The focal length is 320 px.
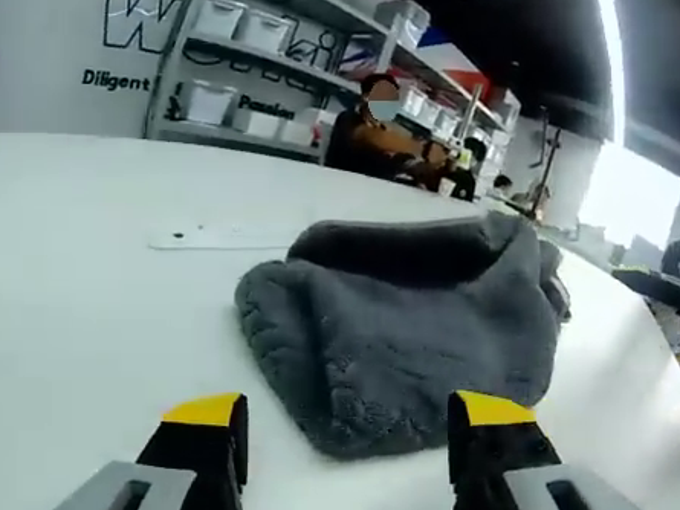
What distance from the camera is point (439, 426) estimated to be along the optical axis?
0.140 meters

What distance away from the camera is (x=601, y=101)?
3.223 metres

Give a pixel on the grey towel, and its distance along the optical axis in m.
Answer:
[408, 322], 0.212 m

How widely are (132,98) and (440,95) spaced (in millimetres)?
3512

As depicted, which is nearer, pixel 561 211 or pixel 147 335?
pixel 147 335

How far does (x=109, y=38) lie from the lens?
1.408 m

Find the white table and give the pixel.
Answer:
(20,286)

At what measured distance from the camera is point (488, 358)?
191 millimetres

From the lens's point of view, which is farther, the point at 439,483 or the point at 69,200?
the point at 69,200

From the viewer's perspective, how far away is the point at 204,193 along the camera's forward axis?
0.413m

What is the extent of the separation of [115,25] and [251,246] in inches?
94.22

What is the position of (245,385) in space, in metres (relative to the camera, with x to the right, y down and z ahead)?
(-0.048, 0.066, 0.151)

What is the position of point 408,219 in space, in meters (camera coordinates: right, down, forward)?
(0.144, -0.075, 0.666)

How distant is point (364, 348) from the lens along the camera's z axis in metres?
0.163

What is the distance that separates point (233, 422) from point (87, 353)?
0.104 m

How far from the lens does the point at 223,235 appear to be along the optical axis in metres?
0.309

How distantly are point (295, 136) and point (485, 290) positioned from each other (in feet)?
7.133

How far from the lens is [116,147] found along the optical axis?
0.530m

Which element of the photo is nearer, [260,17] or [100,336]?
[100,336]
